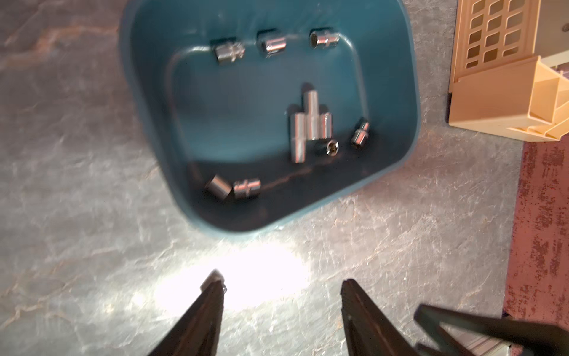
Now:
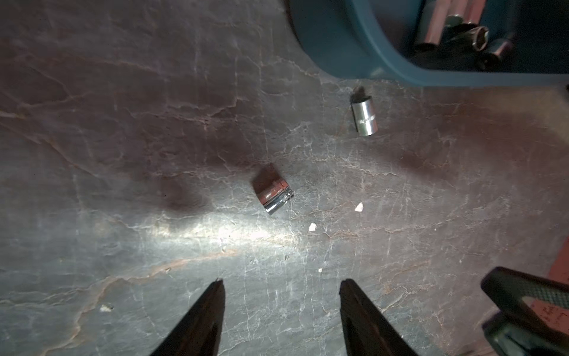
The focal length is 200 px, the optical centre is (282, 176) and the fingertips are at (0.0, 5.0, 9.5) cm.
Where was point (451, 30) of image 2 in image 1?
[317, 143]
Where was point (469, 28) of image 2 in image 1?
[326, 141]
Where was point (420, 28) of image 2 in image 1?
[292, 154]
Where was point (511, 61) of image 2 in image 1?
[375, 138]
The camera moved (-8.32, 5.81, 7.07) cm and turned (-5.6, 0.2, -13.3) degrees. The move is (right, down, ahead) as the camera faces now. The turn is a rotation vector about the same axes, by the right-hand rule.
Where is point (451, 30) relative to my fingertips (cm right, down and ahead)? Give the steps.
In image 1: (317, 143)
Lens distortion: small
With the camera's turn undone = (317, 143) rotated by (5.6, -0.2, 13.3) degrees = (326, 132)
Disparity in x = 326 - 451 = -125 px
Pixels from centre = 326 - 282 = 44 px
Depth = (focal length × move right - pixels from centre × move ahead) / disparity = (200 × (-8.32) - 44 × 7.07) / (-125) = (-1664 - 311.08) / (-125) = -1975.08 / (-125) = 15.8 cm
Right of the camera ≈ 13.5 cm
Down from the camera ≈ -10.8 cm
Offset = (right, down, depth) - fingertips = (13.5, -10.8, 15.8) - (0.0, 5.0, 9.5) = (13.5, -15.8, 6.3) cm
Would closing now pinch that exact spot? no
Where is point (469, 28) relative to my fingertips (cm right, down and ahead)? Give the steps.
In image 1: (326, 141)
Lens distortion: small
With the camera's turn undone = (326, 141) rotated by (5.6, -0.2, 13.3) degrees = (335, 132)
Disparity in x = 335 - 469 = -134 px
Pixels from centre = 335 - 282 = 53 px
Depth = (focal length × move right - pixels from centre × move ahead) / disparity = (200 × (-8.32) - 53 × 7.07) / (-134) = (-1664 - 374.71) / (-134) = -2038.71 / (-134) = 15.2 cm
Right of the camera ≈ 14.3 cm
Down from the camera ≈ -10.6 cm
Offset = (right, down, depth) - fingertips = (14.3, -10.6, 15.2) - (0.0, 5.0, 9.5) = (14.3, -15.6, 5.7) cm
Would closing now pinch that exact spot? no
